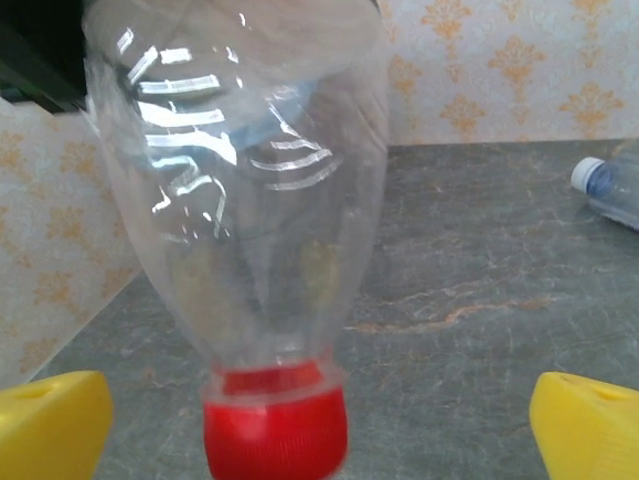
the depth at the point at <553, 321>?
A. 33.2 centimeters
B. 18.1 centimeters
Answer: A
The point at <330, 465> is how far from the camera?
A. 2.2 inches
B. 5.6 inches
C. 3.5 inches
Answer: C
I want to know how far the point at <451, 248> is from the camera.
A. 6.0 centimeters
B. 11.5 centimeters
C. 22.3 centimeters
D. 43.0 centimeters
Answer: D
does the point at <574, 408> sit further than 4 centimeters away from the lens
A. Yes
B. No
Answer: A
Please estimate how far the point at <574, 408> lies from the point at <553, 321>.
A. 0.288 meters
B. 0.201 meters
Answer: A
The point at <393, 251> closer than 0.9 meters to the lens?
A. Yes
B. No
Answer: A
